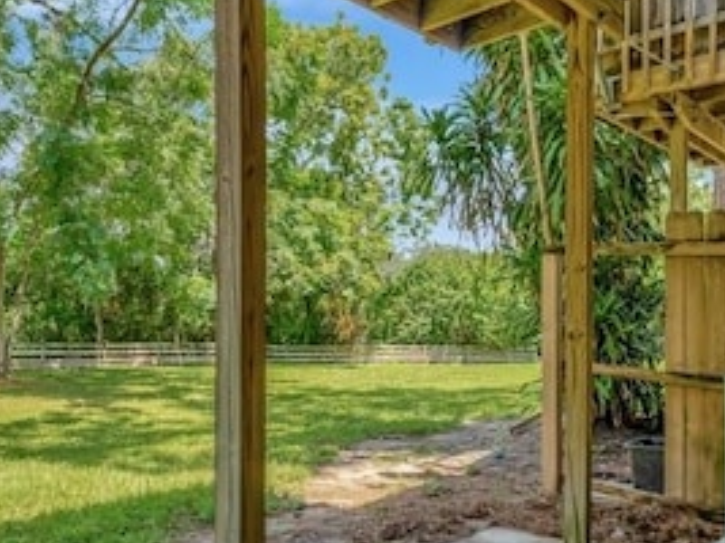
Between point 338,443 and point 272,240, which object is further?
point 272,240

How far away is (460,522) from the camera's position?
3940 mm

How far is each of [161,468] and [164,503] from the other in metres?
1.19

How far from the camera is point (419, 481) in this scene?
5131mm

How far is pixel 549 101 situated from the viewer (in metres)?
6.63

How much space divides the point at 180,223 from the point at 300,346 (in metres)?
9.80

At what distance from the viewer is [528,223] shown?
6.86 meters

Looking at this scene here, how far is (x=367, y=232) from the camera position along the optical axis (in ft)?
68.7

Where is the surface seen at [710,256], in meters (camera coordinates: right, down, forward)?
(1.80, -0.05, 4.16)

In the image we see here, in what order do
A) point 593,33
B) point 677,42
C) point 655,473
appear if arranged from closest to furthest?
point 593,33 → point 655,473 → point 677,42

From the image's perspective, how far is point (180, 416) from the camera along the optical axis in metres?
8.50

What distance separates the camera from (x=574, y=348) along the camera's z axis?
3111 millimetres

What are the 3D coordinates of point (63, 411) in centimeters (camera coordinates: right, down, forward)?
(-372, 175, 858)

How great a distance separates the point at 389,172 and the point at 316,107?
11.3 ft

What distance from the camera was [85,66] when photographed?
34.5ft

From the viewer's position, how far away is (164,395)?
431 inches

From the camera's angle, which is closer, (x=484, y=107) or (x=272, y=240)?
(x=484, y=107)

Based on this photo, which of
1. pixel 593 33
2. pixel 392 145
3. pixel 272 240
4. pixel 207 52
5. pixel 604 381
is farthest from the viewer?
pixel 392 145

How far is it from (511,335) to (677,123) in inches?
107

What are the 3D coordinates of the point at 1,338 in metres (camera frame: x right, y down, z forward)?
(-6.51, 1.22, 12.43)

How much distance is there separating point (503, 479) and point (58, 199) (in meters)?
7.41

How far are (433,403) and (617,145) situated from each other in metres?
4.56

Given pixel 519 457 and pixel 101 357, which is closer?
pixel 519 457
